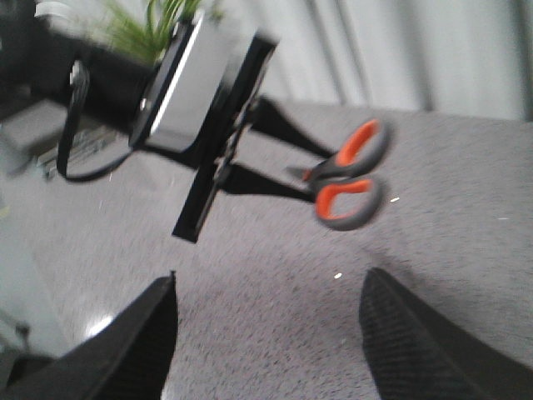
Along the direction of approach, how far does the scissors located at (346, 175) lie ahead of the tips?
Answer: 0.175m from the fingertips.
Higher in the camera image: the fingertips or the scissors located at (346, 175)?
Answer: The scissors located at (346, 175) is higher in the camera image.
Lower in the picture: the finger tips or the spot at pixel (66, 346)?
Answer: In the picture, the spot at pixel (66, 346) appears lower than the finger tips.
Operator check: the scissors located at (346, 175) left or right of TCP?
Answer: Should be right.
